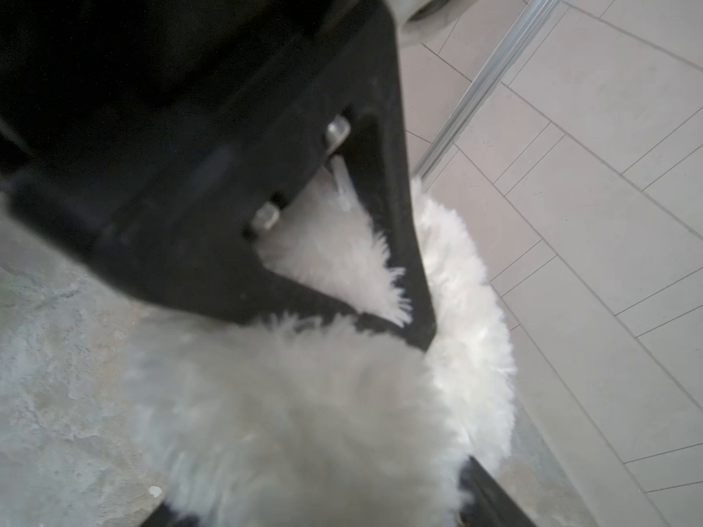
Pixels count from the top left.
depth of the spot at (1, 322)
Close to 23.1 centimetres.
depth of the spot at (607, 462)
Close to 48.2 centimetres.
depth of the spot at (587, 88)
Close to 54.9 centimetres.
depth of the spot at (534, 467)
Close to 46.2 centimetres.
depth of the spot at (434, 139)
Close to 74.2 centimetres.
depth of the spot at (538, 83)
Close to 60.7 centimetres.
